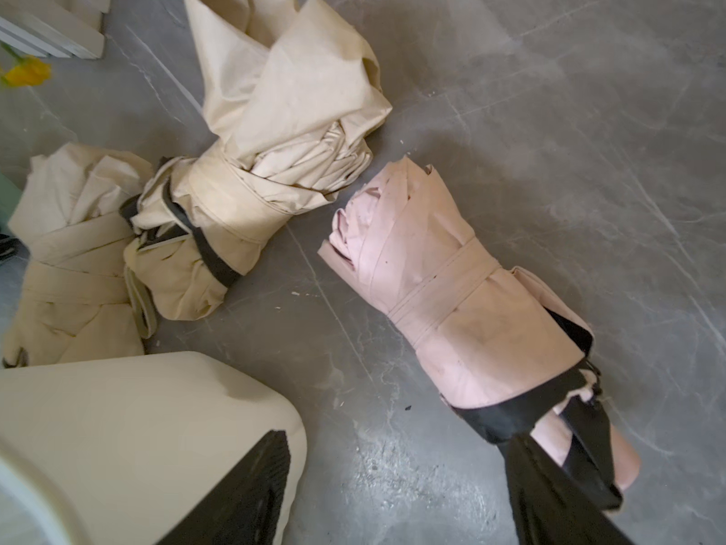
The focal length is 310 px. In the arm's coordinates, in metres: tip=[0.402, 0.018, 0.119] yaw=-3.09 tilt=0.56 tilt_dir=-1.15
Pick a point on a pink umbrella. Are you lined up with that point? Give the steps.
Pink umbrella: pixel (460, 321)
Spot straight below the gripper: (430, 365)
Gap right in the image ≈ 0.021 m
Gap up in the image ≈ 0.032 m
Image right, in the arm's axes = (cos(yaw), sin(yaw)) = (cos(-3.09), sin(-3.09)) = (-0.999, -0.052)
Image up, in the arm's axes = (-sin(yaw), cos(yaw)) = (0.052, -0.999)
Move = gap right * image right + gap up * image up = 0.021 * (-0.999, -0.052) + 0.032 * (0.052, -0.999) = (-0.019, -0.033) m
Goal = tip + move = (0.402, 0.018) + (-0.019, -0.033) = (0.383, -0.015) m
Length of the move = sqrt((-0.019)^2 + (-0.033)^2) = 0.038 m
Lined up (within 0.02 m)? 0.038 >= 0.02, so no
